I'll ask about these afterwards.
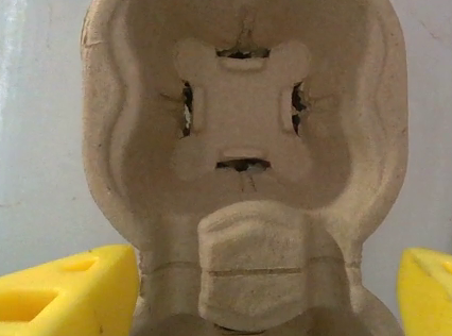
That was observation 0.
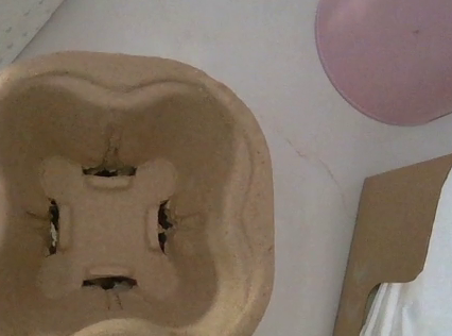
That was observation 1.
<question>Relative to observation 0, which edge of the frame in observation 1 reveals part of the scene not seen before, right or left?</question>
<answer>right</answer>
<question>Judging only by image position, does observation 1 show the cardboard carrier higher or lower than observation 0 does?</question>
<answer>lower</answer>
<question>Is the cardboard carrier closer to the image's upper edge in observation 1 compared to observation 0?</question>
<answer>no</answer>
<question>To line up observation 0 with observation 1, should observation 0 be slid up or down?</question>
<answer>down</answer>
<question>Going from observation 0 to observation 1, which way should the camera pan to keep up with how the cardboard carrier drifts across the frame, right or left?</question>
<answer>left</answer>
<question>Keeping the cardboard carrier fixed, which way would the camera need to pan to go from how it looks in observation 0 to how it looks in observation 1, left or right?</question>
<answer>right</answer>
